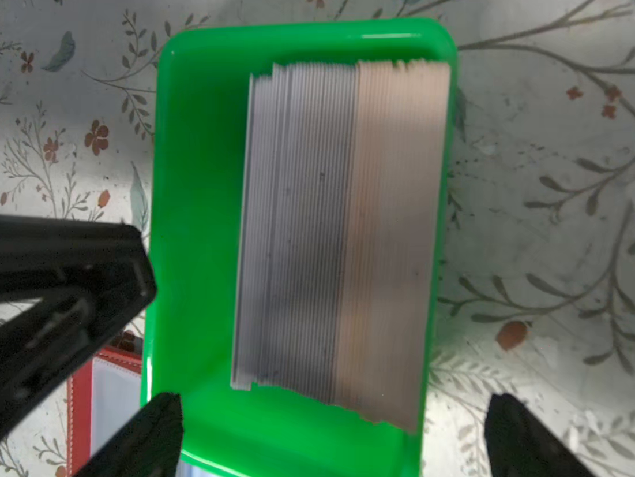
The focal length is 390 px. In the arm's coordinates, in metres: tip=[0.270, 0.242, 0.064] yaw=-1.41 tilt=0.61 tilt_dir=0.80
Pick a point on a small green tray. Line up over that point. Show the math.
Small green tray: at (333, 465)
Going straight down, the gripper lands at: (343, 399)
Error right in the picture ≈ -0.011 m
Error up in the picture ≈ -0.031 m
Picture right, in the arm's axes = (cos(yaw), sin(yaw)) = (cos(-1.41), sin(-1.41)) = (0.160, -0.987)
Picture up, in the arm's axes = (-sin(yaw), cos(yaw)) = (0.987, 0.160)
Move = error right × picture right + error up × picture up = -0.011 × (0.160, -0.987) + (-0.031) × (0.987, 0.160) = (-0.032, 0.006) m
Target = tip + move = (0.270, 0.242) + (-0.032, 0.006) = (0.238, 0.248) m
Distance to move = √((-0.032)² + 0.006²) = 0.033 m
Lined up to begin with (within 0.02 m)? 0.033 ≥ 0.02, so no
